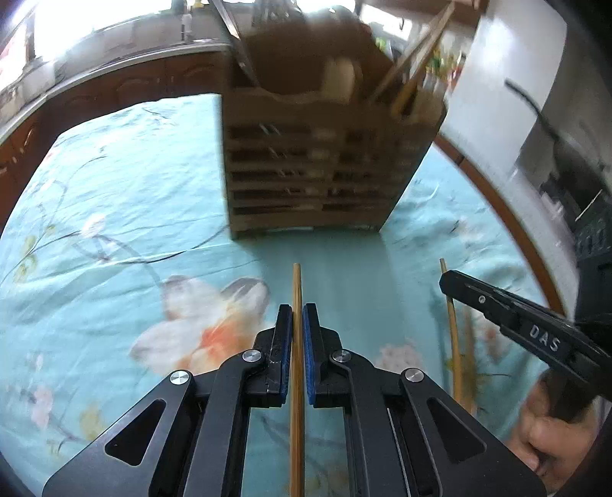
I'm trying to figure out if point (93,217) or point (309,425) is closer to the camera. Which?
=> Point (309,425).
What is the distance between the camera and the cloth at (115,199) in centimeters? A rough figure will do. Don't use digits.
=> Nineteen centimetres.
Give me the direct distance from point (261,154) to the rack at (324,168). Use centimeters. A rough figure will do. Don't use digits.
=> Four centimetres.
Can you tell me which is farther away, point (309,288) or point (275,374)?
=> Point (309,288).
